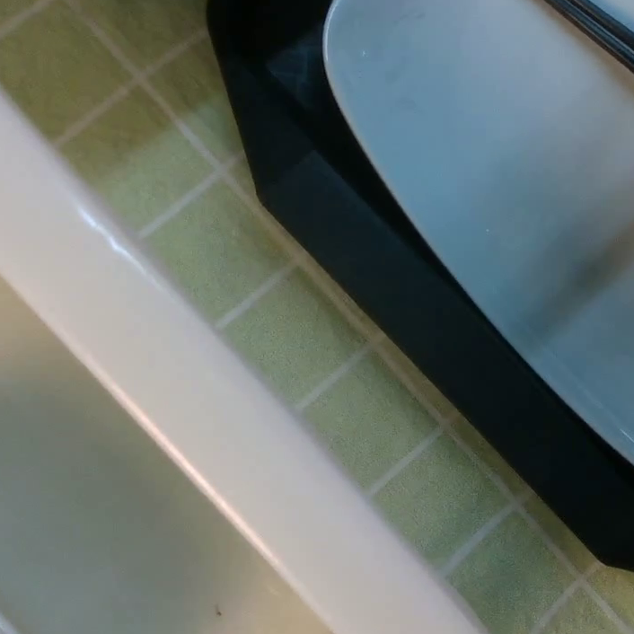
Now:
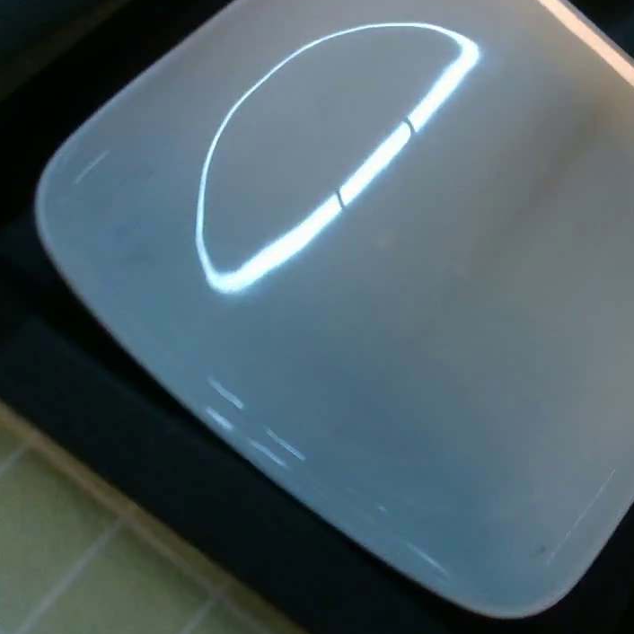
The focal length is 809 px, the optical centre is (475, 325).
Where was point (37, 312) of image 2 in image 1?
[321, 142]
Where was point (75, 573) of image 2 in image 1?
[327, 386]
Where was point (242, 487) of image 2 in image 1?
[483, 341]
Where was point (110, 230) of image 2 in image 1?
[387, 66]
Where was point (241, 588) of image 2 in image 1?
[462, 426]
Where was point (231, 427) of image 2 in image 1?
[476, 281]
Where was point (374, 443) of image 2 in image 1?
[599, 318]
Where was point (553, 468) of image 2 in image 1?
out of view
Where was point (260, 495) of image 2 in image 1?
[497, 351]
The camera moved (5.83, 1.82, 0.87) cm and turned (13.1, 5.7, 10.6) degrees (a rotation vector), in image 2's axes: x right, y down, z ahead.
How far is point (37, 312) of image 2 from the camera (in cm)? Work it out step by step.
In image 1: (321, 142)
Lens distortion: small
Without the rotation = (321, 142) rotated by (-13.1, -5.7, -10.6) degrees = (226, 366)
Parallax in x = 226 − 37 = 189 px
Pixels from centre = 226 − 475 = -249 px
Depth = (focal length × move right − pixels from centre × move ahead) ÷ parallax = (809 × 5.83 − (-249) × 0.87) ÷ 189 = (4716.47 − (-216.63)) ÷ 189 = 4933.1 ÷ 189 = 26.1 cm
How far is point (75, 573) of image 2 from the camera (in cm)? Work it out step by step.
In image 1: (327, 386)
Lens distortion: small
Without the rotation = (327, 386) rotated by (-13.1, -5.7, -10.6) degrees = (265, 618)
Parallax in x = 265 − 75 = 190 px
Pixels from centre = 265 − 475 = -210 px
Depth = (focal length × move right − pixels from centre × move ahead) ÷ parallax = (809 × 5.83 − (-210) × 0.87) ÷ 190 = (4716.47 − (-182.7)) ÷ 190 = 4899.17 ÷ 190 = 25.8 cm
